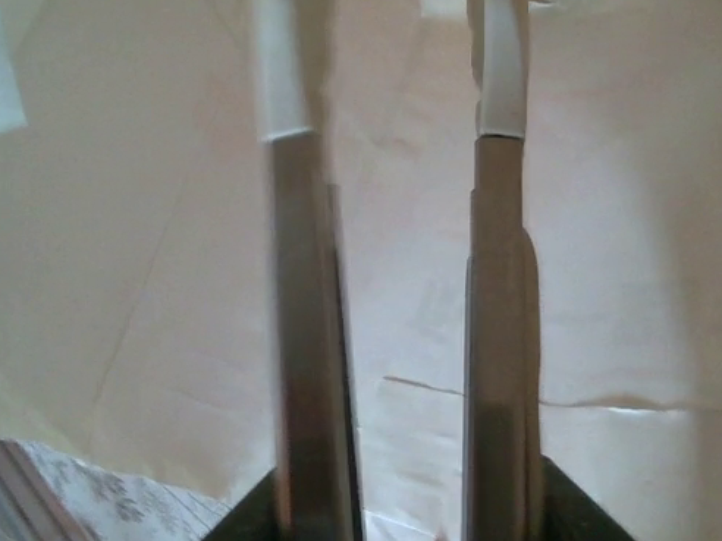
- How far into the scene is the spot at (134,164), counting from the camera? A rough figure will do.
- 37 cm
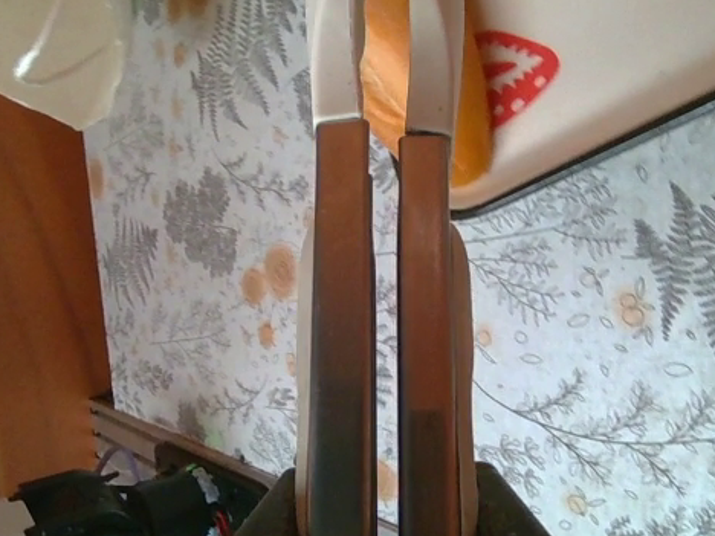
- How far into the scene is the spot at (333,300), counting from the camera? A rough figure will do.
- 8 cm
